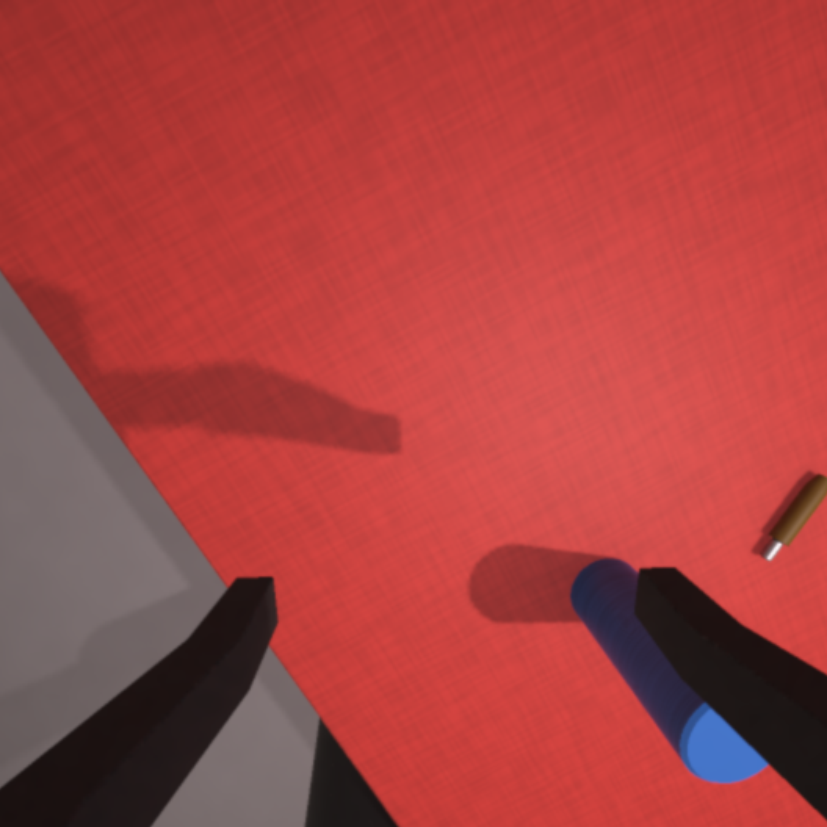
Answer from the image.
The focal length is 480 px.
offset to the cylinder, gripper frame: 7 centimeters right / 5 centimeters down / 3 centimeters forward
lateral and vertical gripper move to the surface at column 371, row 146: 3 centimeters left / 13 centimeters up
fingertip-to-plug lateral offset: 17 centimeters right
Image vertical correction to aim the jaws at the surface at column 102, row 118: up
